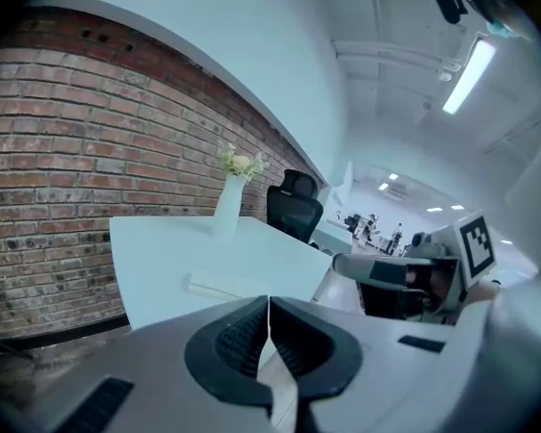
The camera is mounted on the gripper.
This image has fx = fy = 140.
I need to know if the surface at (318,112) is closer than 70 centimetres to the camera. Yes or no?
no
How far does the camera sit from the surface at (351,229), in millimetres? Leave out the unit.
4564
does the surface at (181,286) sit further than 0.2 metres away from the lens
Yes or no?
yes
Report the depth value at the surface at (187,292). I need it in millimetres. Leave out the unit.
239
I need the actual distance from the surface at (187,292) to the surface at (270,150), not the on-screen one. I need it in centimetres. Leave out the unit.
116.1
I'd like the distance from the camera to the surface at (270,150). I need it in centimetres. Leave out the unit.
115.4
